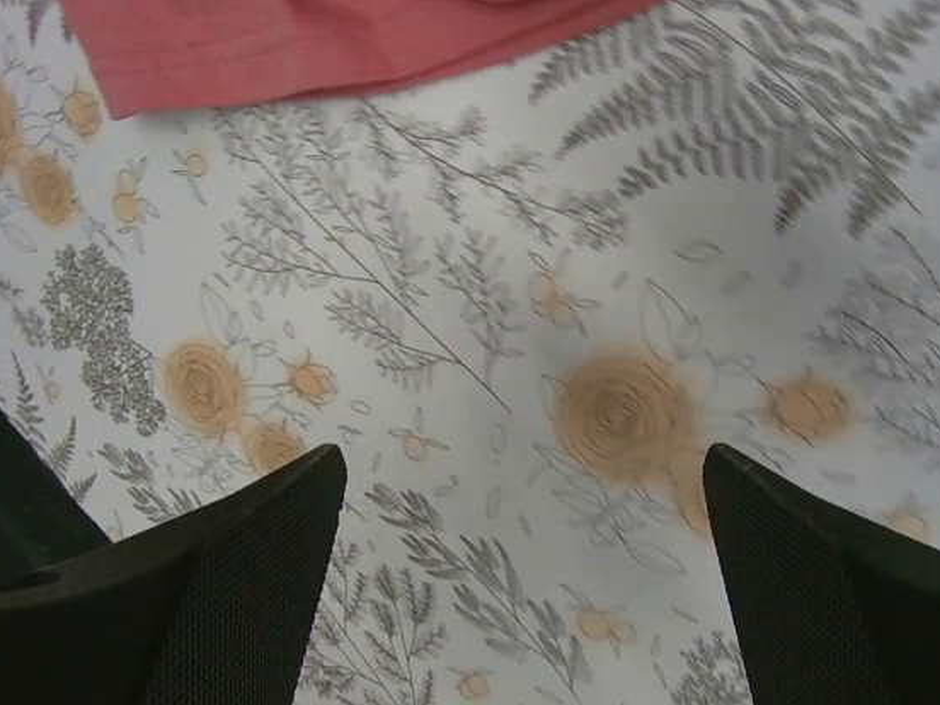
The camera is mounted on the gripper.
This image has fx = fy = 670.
[request] In this view, is the floral cloth at (756, 217) located to the right of the fingertips?
[reply] Yes.
[request] which way does the floral cloth at (756, 217) need to move to get to the pink cloth at (177, 33)? left or right?
[reply] left
[request] Vertically in the image, from the floral cloth at (756, 217) to the pink cloth at (177, 33): up or down?
[reply] up
